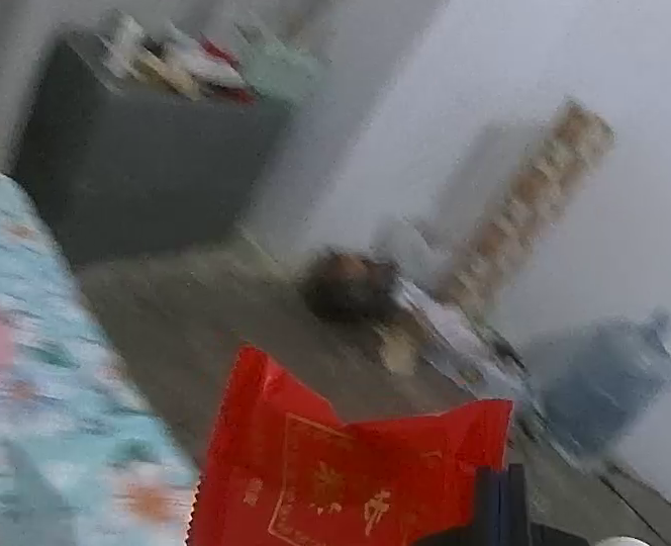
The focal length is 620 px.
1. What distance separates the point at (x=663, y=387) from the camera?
1.51m
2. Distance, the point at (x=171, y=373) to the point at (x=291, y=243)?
0.62m
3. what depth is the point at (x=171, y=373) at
1.18m
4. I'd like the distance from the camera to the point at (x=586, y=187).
1.73m
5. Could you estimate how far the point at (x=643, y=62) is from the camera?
1.61m
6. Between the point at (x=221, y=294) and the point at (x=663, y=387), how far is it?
1.20m
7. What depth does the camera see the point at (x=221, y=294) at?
1.49m
